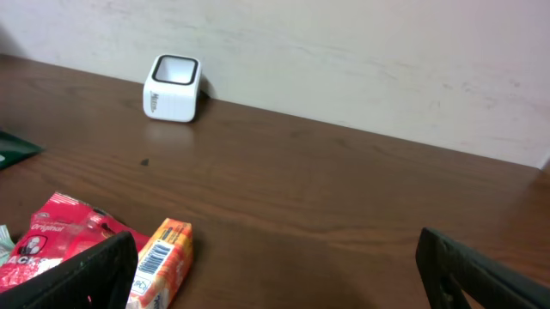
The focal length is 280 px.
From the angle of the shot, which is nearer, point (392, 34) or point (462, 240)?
point (462, 240)

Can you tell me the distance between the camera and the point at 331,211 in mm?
363

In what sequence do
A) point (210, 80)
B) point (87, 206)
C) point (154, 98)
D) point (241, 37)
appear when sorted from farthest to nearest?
point (210, 80)
point (241, 37)
point (154, 98)
point (87, 206)

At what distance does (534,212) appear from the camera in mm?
441

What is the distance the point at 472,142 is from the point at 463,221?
257mm

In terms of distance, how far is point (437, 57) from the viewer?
0.50 m

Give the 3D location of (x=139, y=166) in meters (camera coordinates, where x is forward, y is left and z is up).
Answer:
(0.376, 0.180, -0.018)

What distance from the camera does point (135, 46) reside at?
22.52 inches

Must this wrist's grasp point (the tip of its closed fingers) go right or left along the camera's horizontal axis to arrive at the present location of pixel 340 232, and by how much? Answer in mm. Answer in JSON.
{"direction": "right", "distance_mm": 82}

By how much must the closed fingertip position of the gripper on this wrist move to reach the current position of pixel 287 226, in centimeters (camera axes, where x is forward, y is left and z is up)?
(23.4, -1.8, -5.1)

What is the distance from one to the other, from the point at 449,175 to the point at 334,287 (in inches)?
13.80

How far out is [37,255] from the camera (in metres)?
0.21

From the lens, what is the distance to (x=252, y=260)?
0.28 m

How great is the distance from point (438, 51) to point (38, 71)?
0.79m

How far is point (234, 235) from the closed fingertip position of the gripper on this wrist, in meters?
0.22

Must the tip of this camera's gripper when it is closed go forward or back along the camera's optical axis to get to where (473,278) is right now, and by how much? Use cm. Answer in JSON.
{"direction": "back", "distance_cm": 2.4}

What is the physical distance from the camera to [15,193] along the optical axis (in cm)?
30.4

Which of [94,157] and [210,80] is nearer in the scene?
[94,157]

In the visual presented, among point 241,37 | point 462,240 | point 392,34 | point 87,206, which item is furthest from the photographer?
point 241,37

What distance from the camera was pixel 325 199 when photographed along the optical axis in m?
0.38

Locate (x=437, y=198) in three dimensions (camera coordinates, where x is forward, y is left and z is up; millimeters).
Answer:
(428, -256, -70)

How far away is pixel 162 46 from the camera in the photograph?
56.3 centimetres

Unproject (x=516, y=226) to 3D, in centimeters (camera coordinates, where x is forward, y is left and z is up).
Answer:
(40.3, -35.6, -10.6)

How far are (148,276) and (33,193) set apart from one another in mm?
216

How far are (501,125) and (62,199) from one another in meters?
0.72

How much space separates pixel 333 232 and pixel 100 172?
11.90 inches

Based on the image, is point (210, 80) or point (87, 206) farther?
point (210, 80)
